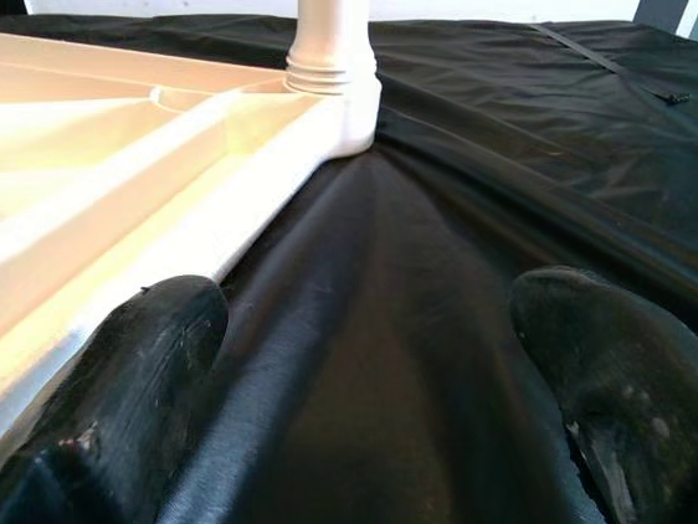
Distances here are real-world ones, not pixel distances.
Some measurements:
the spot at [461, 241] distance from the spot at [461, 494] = 12 centimeters
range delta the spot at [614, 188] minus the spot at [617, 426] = 19 centimeters
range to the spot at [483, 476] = 12 centimeters
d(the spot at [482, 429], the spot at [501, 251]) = 10 centimeters
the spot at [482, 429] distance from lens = 13 centimeters
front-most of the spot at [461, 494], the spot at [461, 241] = the spot at [461, 494]
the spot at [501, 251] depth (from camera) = 21 centimeters
